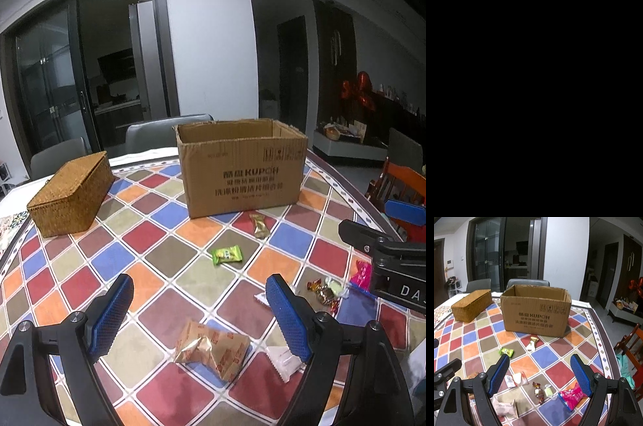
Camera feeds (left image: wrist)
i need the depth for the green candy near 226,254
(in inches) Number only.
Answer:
11.7
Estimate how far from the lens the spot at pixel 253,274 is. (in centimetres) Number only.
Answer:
28.2
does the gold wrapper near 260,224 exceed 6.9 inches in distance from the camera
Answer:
yep
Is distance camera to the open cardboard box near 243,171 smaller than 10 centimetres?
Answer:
nope
